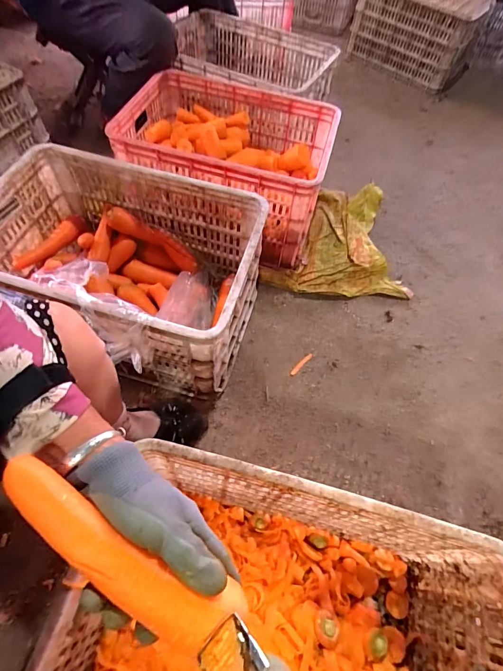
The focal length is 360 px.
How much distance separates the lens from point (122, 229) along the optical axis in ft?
2.687

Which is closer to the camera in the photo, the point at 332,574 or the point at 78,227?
the point at 332,574

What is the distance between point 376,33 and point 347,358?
5.435 feet

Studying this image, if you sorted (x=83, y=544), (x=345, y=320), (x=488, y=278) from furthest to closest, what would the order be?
1. (x=488, y=278)
2. (x=345, y=320)
3. (x=83, y=544)

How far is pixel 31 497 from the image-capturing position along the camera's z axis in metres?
0.246

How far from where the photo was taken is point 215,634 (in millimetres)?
250

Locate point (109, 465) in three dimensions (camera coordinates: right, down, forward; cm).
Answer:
(-10.7, 9.8, 27.0)

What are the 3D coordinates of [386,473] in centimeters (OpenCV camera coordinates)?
(28.4, 29.0, 75.5)

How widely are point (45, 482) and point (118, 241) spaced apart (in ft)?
2.160

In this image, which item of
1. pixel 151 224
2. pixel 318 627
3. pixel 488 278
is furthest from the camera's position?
pixel 488 278

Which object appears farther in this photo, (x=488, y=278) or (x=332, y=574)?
(x=488, y=278)

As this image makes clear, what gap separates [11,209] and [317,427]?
0.776 meters

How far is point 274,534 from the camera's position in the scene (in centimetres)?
61.9

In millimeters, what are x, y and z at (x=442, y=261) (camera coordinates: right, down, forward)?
(556, -216, 1042)

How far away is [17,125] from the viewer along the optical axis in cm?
93.7

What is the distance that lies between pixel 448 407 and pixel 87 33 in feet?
4.428

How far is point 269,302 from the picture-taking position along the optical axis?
938 mm

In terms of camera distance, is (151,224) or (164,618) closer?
(164,618)

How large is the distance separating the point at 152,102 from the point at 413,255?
2.738 feet

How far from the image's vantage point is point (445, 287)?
0.996 meters

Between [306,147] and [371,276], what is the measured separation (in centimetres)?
41.0

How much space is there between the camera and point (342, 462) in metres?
0.758

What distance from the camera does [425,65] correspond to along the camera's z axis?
1548 millimetres
